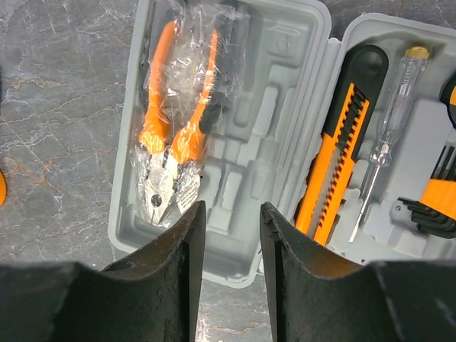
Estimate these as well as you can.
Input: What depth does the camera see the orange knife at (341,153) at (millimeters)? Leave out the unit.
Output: 196
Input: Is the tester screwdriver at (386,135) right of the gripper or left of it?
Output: right
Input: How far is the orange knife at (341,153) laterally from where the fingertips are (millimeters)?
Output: right by 72
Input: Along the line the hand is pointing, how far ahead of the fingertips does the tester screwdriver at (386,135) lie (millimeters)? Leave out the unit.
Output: 58
